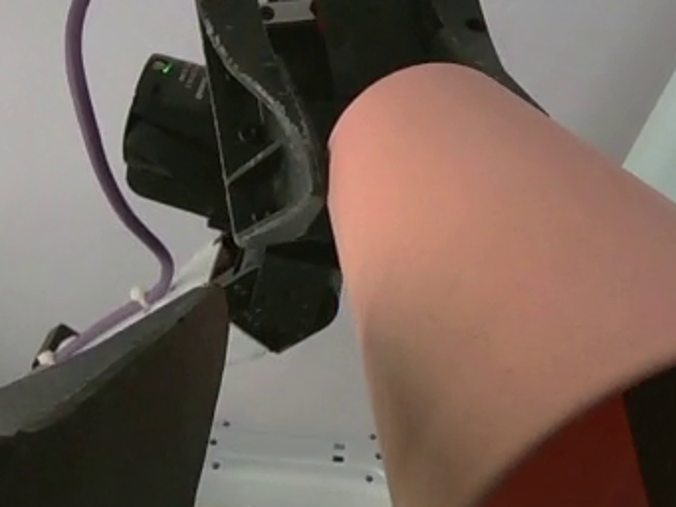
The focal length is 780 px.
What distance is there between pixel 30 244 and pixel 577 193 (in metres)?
0.777

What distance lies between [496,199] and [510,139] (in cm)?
2.3

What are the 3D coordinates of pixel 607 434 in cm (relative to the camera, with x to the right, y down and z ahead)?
(5.4, 3.6, 15.1)

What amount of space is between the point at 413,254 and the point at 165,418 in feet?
0.163

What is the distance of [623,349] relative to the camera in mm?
96

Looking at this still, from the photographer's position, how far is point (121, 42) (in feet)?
2.479

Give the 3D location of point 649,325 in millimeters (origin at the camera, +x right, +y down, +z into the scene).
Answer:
(41, 9, 98)

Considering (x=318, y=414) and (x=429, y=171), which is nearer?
(x=429, y=171)

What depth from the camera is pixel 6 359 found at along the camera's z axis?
86.4 centimetres

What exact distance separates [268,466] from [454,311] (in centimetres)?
46.6

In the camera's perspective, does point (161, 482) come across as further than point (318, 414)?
No

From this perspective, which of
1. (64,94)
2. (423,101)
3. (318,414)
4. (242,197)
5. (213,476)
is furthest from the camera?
(318,414)

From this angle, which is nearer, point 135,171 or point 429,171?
point 429,171

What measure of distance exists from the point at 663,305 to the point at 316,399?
841 mm

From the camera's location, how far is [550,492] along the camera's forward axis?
148mm

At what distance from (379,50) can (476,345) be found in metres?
0.208

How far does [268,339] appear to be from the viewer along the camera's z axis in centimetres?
43.8

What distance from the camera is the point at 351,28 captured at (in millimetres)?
298

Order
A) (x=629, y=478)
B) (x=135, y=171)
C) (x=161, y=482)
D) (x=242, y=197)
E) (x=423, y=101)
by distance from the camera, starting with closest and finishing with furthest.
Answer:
(x=161, y=482)
(x=629, y=478)
(x=423, y=101)
(x=242, y=197)
(x=135, y=171)

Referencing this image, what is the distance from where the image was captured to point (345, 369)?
91.6 centimetres

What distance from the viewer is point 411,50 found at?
0.300 meters

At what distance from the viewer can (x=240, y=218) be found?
26.9 cm

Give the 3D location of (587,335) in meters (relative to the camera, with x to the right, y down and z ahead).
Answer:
(0.033, 0.011, 0.100)
